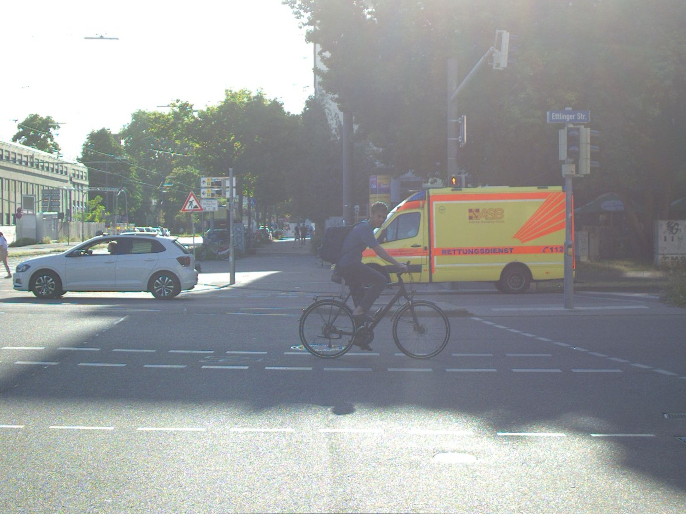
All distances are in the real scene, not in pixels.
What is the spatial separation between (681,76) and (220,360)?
92.6 ft

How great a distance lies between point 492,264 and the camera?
123 ft

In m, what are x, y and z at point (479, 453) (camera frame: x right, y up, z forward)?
(0.97, -1.40, 10.52)

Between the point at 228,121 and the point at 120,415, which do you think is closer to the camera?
the point at 120,415

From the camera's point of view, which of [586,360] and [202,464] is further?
[586,360]

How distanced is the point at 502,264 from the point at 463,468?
27.7 metres

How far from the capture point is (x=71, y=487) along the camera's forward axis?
350 inches

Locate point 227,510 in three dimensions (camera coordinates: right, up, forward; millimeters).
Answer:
(-650, -1424, 8301)

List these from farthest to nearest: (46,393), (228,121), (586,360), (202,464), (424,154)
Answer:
(228,121)
(424,154)
(586,360)
(46,393)
(202,464)

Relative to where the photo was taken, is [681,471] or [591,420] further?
[591,420]

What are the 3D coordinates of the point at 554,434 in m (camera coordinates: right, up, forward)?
(1.66, -1.39, 11.59)

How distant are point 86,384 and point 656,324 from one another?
10.8 metres

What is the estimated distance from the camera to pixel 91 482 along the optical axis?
912 cm

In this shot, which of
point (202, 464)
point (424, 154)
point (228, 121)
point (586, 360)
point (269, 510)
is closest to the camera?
point (269, 510)

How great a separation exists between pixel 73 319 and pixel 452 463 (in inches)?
578

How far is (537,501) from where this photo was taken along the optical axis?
8.82 m

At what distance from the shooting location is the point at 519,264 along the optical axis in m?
37.3

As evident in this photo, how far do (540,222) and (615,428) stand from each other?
2553 centimetres

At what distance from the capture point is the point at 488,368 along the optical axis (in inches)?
663

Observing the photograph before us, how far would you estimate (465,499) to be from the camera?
8.86 metres

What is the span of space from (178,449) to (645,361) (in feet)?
28.3

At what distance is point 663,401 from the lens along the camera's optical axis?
13.9 meters

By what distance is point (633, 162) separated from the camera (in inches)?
1706
